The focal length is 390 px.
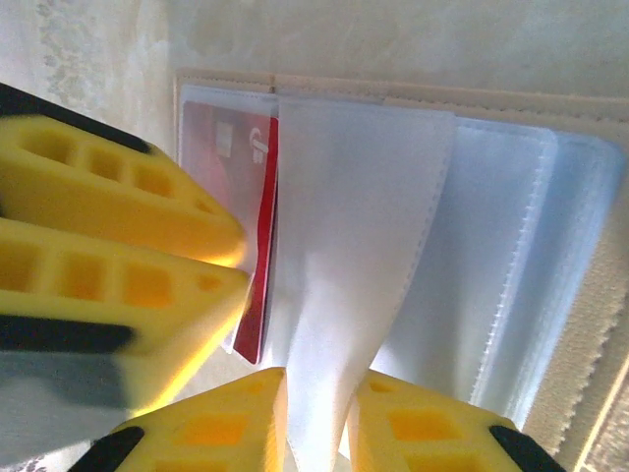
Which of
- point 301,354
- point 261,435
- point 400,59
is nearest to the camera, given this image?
point 261,435

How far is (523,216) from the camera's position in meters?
0.068

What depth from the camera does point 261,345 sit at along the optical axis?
0.435 feet

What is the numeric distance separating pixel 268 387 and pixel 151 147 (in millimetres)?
73

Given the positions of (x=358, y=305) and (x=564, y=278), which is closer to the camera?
(x=564, y=278)

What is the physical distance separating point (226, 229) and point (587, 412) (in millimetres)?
89

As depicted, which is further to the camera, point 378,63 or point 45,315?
point 378,63

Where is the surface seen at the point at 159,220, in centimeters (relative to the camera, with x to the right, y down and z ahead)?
(-4.0, -0.5, 9.8)

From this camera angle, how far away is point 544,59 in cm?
6.8

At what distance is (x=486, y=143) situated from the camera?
71mm

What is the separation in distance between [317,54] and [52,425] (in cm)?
10.8

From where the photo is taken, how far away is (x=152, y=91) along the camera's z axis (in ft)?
0.622

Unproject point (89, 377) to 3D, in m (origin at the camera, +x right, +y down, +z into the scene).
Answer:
(-0.040, 0.024, 0.068)

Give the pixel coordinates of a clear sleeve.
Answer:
(354,246)

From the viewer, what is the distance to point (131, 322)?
71 mm

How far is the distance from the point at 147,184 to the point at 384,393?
8.0 centimetres

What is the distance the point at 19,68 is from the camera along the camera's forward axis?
463 millimetres

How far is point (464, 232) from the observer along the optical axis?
75 millimetres
